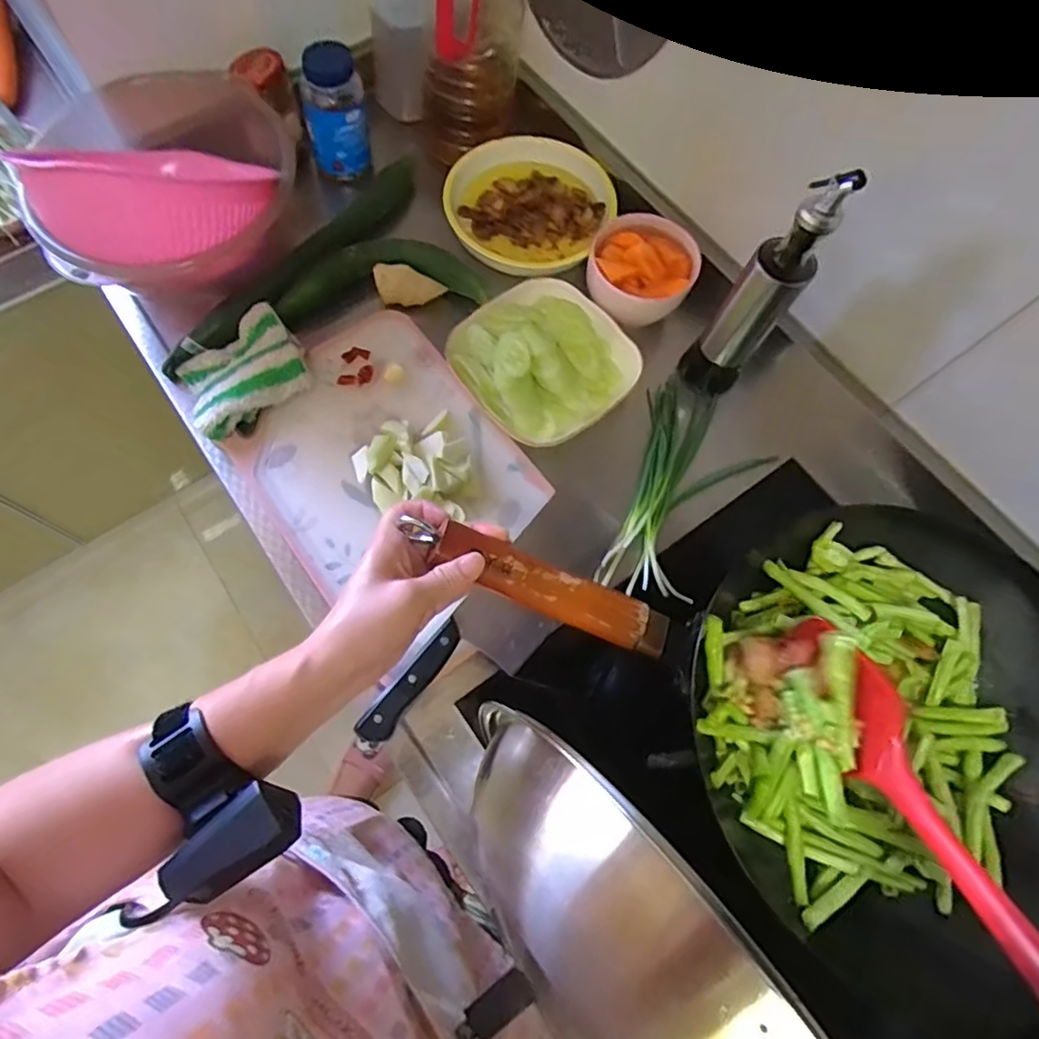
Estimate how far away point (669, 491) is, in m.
0.59
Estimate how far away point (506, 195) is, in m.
0.68
